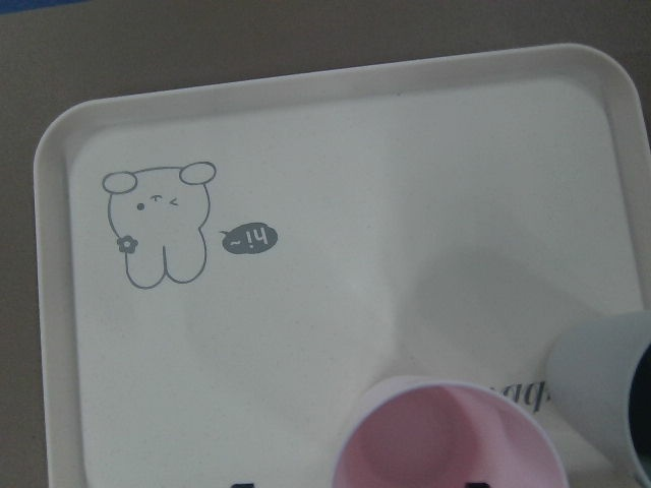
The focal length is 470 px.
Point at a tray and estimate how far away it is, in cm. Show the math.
Location: (262, 248)
Endpoints: (342, 70), (342, 439)
Apparent span = 439 - 70 = 369 px
Physical span ≈ 18.8 cm
Depth = focal length × physical span / apparent span = 470 × 18.8 / 369 = 23.9 cm
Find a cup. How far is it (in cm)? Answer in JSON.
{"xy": [423, 432], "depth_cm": 23.0}
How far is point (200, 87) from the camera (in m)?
0.247
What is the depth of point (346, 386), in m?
0.236
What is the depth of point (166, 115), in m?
0.251
